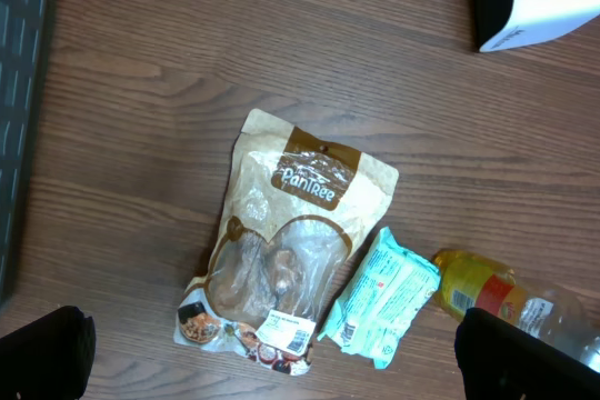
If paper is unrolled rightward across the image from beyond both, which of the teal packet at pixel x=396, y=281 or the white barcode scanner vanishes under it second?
the white barcode scanner
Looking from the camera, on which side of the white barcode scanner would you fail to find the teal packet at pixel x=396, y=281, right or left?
right
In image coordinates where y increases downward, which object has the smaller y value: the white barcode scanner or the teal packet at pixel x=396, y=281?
the white barcode scanner
